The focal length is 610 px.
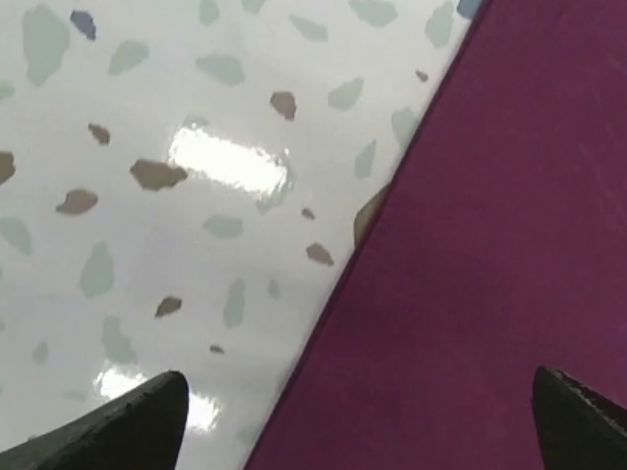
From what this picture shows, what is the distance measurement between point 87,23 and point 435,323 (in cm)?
16.4

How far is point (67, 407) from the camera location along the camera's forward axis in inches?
8.92

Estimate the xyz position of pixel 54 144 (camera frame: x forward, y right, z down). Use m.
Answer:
(0.226, -0.089, -0.031)

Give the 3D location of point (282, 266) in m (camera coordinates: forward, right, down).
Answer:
(0.226, -0.011, 0.012)

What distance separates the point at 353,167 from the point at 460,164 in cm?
4.0

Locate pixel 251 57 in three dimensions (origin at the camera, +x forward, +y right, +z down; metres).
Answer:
(0.226, -0.021, -0.063)

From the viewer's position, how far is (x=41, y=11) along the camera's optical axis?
0.742ft

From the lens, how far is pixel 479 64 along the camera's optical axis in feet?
0.738

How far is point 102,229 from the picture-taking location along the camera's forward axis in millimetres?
226

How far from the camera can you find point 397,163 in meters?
0.226

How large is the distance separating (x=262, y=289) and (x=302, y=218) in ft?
0.099

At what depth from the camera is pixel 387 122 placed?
226 millimetres

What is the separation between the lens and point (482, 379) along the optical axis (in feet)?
0.740

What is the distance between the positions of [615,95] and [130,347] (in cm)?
20.6

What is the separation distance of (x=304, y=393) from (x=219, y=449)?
0.038 m

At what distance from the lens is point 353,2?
226mm

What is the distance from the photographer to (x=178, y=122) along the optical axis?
226 millimetres
